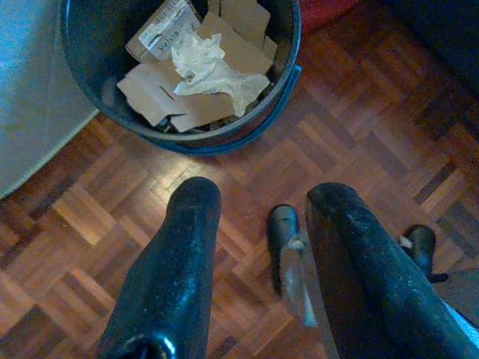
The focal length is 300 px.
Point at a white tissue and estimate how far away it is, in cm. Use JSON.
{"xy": [198, 61], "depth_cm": 46.7}
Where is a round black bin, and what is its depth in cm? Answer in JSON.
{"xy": [90, 61], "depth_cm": 40.2}
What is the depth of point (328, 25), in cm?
64.5
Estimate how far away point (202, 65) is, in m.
0.47
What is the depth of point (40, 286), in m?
0.62
